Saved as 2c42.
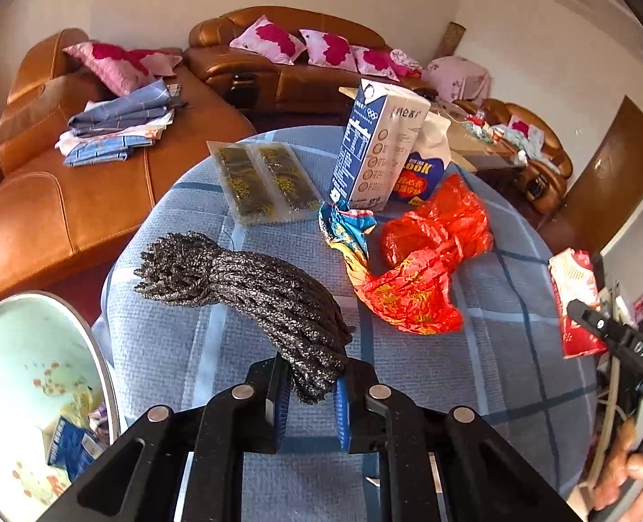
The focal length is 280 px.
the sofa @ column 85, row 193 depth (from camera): 0.503 metres
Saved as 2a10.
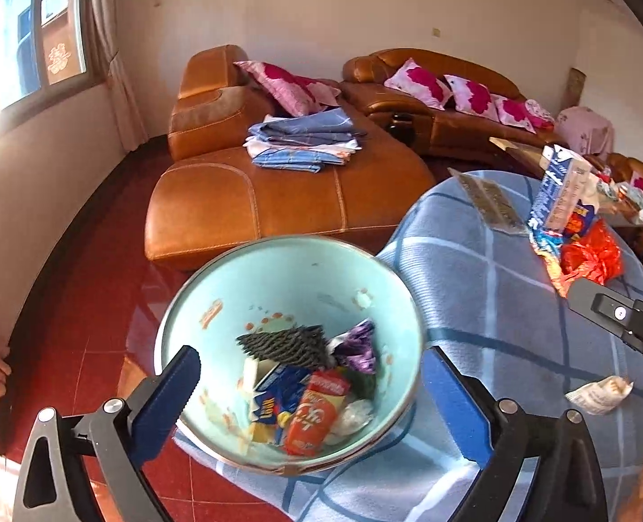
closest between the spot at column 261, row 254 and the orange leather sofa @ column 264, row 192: The spot at column 261, row 254
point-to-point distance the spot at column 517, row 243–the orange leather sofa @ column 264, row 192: 0.678 metres
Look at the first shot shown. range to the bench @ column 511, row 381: 0.197 metres
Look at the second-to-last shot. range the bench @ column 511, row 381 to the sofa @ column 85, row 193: 0.893 metres
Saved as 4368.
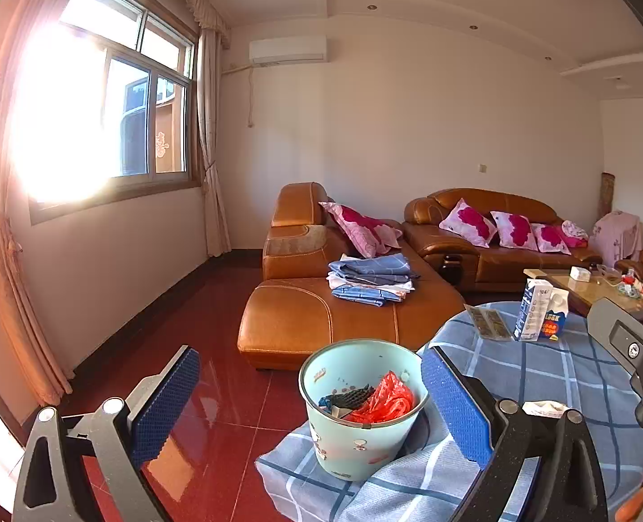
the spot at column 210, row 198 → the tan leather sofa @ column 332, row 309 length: 1.972 metres
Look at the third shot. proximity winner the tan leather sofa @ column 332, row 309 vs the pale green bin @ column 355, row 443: The pale green bin
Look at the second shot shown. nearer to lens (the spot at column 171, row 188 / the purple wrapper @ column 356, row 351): The purple wrapper @ column 356, row 351
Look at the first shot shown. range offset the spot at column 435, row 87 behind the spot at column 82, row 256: 2.298 metres
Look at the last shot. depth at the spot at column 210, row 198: 2.501 metres
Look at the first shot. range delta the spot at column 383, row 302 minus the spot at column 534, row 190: -1.871 metres
